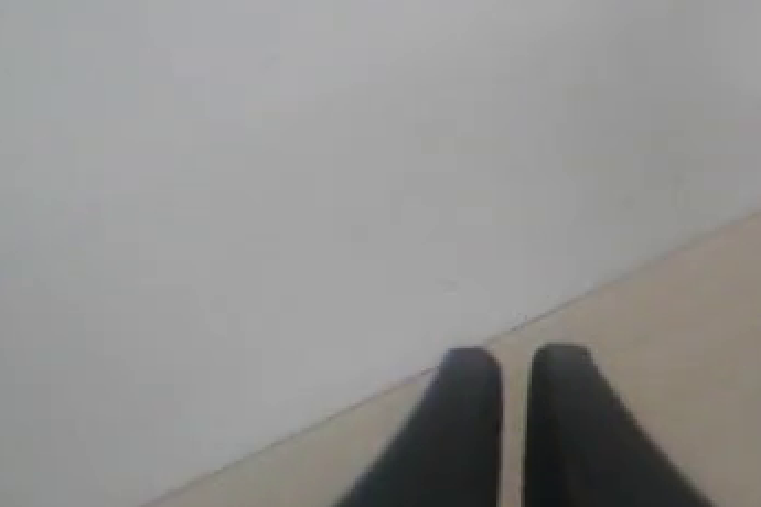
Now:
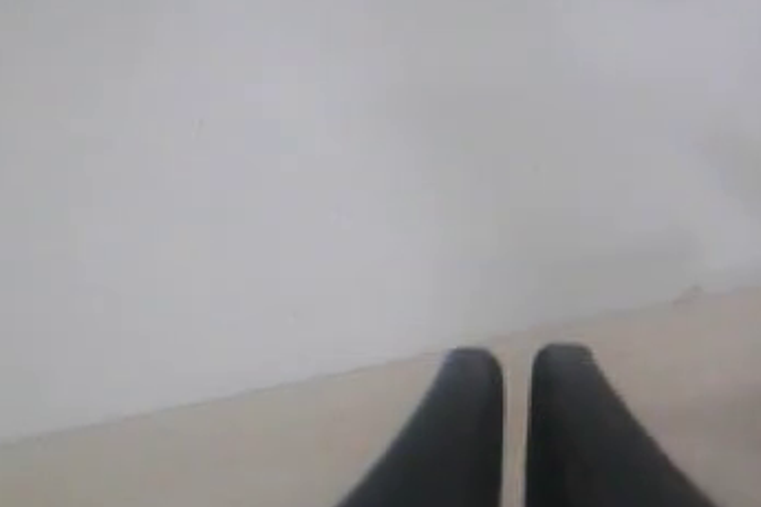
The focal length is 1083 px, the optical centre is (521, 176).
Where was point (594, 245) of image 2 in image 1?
[684, 163]
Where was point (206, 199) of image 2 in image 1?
[226, 246]
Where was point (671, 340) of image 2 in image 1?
out of view
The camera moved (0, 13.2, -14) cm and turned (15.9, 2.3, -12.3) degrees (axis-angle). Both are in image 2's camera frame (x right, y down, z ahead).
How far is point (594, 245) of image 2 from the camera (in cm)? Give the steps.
Same point in image 1: (684, 163)
Lens distortion: small
Without the rotation = (684, 163) rotated by (-15.9, -2.3, 12.3) degrees = (611, 500)
Shift in y = 500 - 245 = 255 px
Pixels from centre = 500 - 176 = 324 px
Depth = (focal length · move down - pixels from centre · move ahead) / shift = (1083 · 13.2 - 324 · (-14)) / 255 = (14295.6 - (-4536)) / 255 = 18831.6 / 255 = 73.8 cm
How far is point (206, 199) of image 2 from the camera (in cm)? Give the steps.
Same point in image 1: (226, 246)
Lens distortion: small
Without the rotation = (226, 246) rotated by (-15.9, -2.3, 12.3) degrees = (120, 486)
Shift in y = 486 - 199 = 287 px
Pixels from centre = 486 - 176 = 310 px
Depth = (focal length · move down - pixels from centre · move ahead) / shift = (1083 · 13.2 - 310 · (-14)) / 287 = (14295.6 - (-4340)) / 287 = 18635.6 / 287 = 64.9 cm
